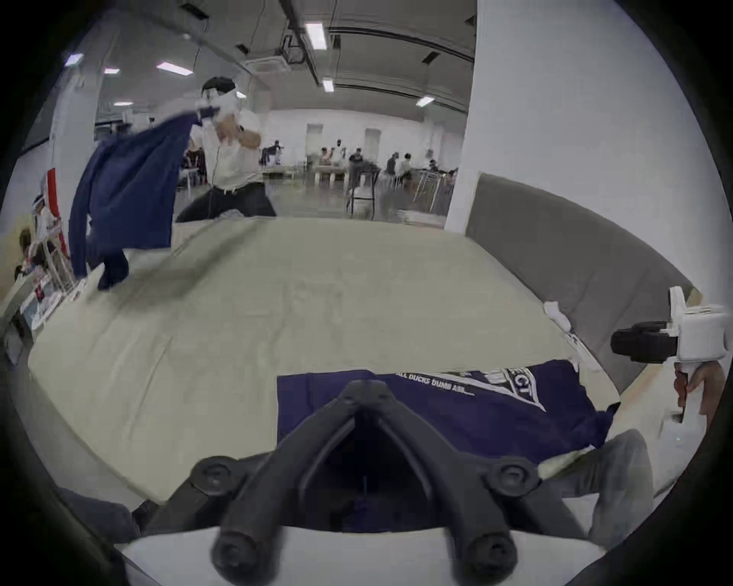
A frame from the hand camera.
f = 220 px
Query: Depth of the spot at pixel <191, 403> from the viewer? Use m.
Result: 0.237
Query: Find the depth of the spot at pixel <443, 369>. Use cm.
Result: 37.1
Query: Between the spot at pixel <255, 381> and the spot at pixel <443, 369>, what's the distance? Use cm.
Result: 32.7
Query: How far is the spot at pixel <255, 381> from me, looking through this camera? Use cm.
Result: 30.1
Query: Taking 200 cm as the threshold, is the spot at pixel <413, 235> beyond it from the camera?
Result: No
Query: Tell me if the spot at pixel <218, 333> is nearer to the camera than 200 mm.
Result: No
